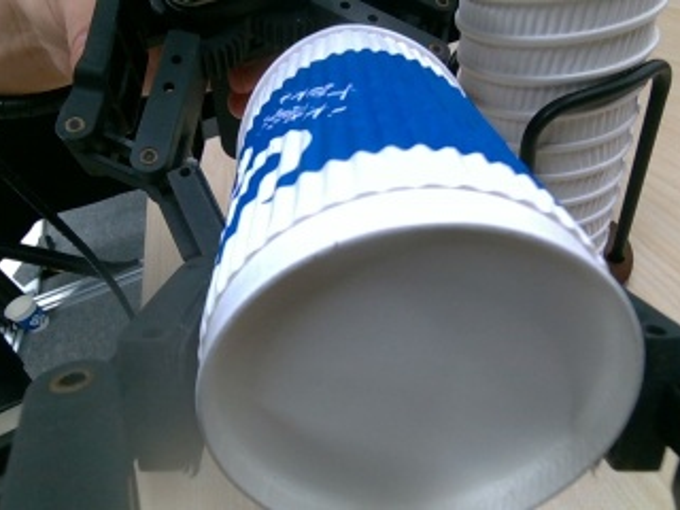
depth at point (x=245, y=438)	2.9 inches
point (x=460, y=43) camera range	7.8 inches
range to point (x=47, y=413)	2.5 inches
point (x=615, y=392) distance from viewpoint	2.9 inches
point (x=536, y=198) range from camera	2.5 inches
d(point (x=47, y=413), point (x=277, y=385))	1.2 inches
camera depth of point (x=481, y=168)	2.6 inches
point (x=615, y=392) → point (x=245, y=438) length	2.3 inches
